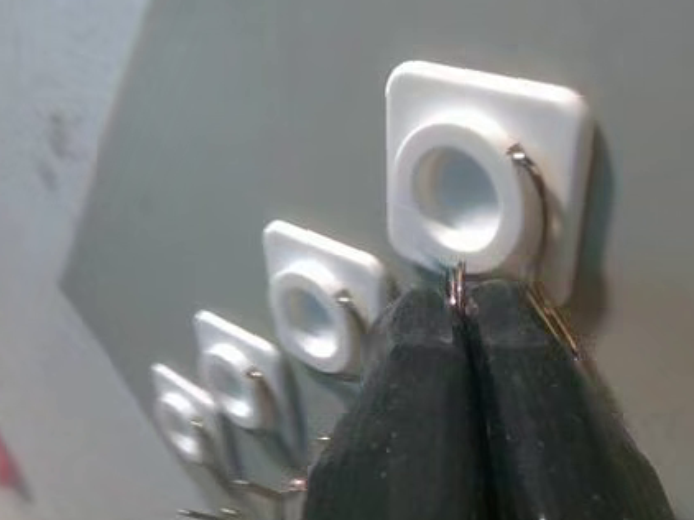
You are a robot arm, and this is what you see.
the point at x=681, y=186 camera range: 97 millimeters
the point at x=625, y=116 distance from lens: 100 millimeters
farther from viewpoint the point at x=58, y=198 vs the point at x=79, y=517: the point at x=79, y=517
